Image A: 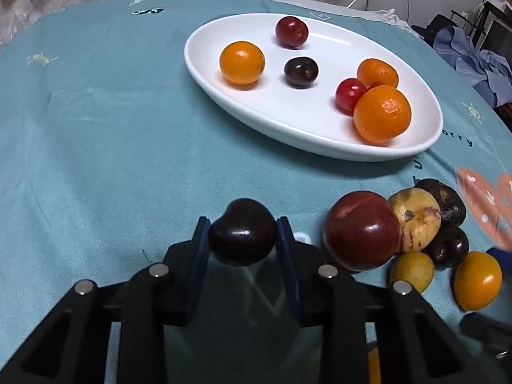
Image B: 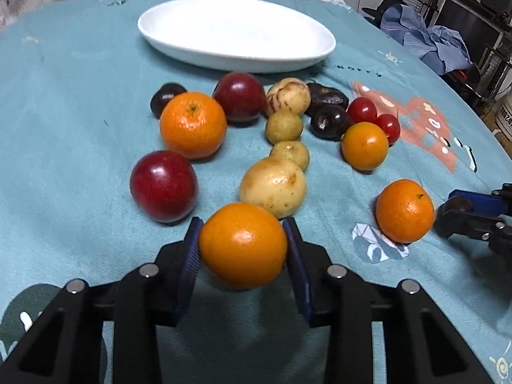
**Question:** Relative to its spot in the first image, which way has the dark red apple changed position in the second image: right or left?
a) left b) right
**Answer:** a) left

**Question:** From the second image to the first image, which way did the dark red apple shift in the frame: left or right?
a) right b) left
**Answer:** a) right

